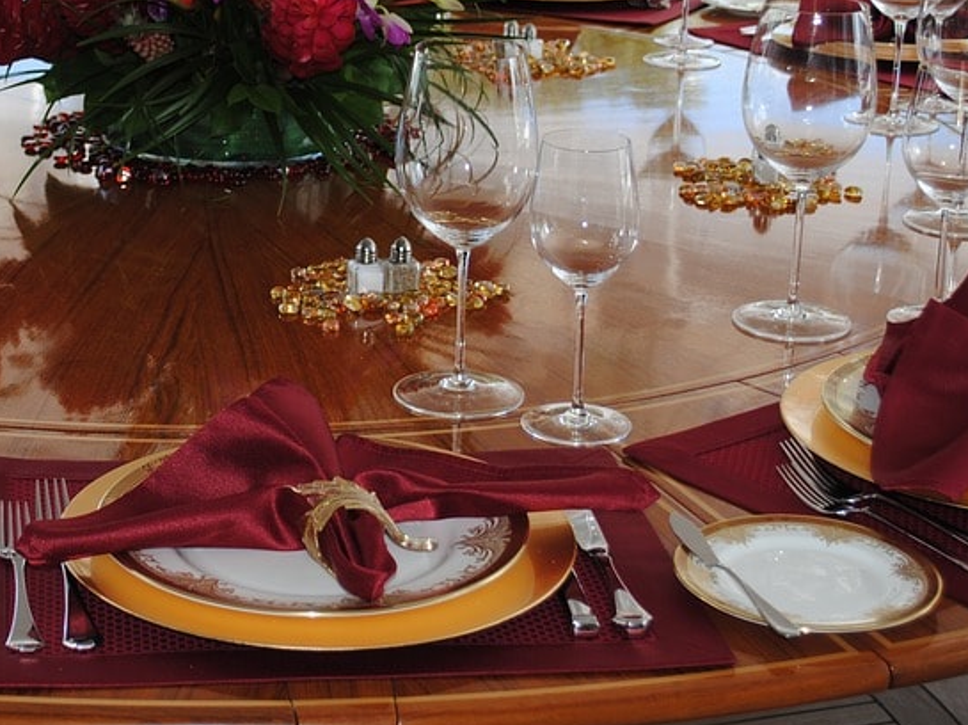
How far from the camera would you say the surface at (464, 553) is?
166.4 centimeters.

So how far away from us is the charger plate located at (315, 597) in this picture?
161.1 centimeters.

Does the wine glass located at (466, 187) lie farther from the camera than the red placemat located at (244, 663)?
Yes.

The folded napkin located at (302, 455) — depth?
168.0 centimeters.

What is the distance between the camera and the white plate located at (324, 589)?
162.1 centimeters.

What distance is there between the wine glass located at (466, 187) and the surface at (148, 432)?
26.9 centimeters.

